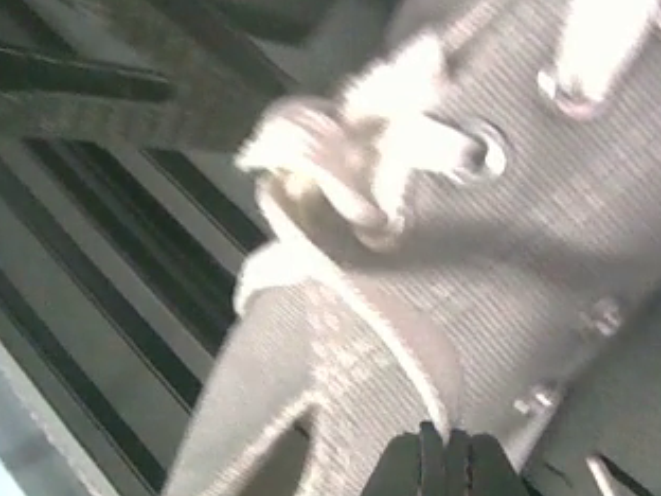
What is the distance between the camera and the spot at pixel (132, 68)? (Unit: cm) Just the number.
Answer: 13
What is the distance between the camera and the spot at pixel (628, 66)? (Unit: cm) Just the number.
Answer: 10
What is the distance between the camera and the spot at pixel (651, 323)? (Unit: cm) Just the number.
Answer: 16
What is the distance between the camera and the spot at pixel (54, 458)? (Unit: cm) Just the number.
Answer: 26
